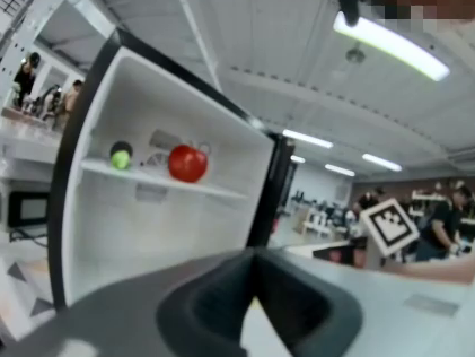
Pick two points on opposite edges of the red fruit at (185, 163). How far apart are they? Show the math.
True span ≈ 7.5 cm
Edges: (169, 155), (205, 173)
Apparent span = √((205 - 169)² + (173 - 155)²) = 40 px
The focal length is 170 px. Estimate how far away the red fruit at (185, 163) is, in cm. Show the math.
Distance from the camera = focal length × true span / apparent span = 170 × 7.5 / 40 = 31.9 cm
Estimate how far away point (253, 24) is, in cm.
170.8
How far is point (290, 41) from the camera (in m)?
1.831
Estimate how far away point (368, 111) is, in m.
2.680
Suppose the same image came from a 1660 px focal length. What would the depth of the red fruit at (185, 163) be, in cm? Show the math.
Distance from the camera = focal length × true span / apparent span = 1660 × 7.5 / 40 = 311.2 cm
